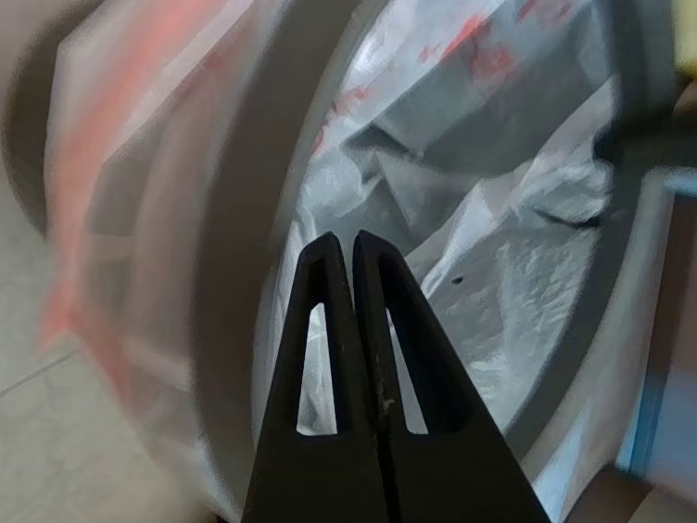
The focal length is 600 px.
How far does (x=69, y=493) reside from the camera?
44.4 cm

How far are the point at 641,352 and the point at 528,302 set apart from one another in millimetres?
1108

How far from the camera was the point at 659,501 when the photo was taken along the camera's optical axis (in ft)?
4.165

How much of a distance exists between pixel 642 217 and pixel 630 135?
0.050m

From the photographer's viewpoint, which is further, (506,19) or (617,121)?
(617,121)

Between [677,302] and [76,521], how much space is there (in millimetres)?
1136

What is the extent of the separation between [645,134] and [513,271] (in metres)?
0.081

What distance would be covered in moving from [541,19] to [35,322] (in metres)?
0.347

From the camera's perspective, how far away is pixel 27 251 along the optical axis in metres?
0.373

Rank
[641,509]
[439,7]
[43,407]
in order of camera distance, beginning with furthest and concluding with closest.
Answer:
[641,509] > [43,407] > [439,7]

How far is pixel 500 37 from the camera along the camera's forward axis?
0.253 metres

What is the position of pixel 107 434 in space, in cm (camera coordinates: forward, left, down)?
(45.2, 18.9, 13.5)

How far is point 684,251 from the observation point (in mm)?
1169

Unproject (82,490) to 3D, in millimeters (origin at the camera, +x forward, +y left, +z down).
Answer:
(451, 208, 179)

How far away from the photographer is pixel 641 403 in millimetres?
1332

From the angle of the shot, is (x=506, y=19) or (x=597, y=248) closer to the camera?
(x=506, y=19)

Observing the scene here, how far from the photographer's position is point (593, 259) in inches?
12.48

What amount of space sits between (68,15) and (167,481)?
37.5cm

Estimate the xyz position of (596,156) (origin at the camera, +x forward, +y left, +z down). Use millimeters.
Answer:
(300, -117, -50)

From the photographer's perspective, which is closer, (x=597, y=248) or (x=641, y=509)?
(x=597, y=248)

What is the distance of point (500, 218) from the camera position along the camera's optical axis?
285mm

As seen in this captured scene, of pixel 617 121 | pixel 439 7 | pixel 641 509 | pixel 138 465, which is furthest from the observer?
pixel 641 509

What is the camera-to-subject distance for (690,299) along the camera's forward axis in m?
1.190
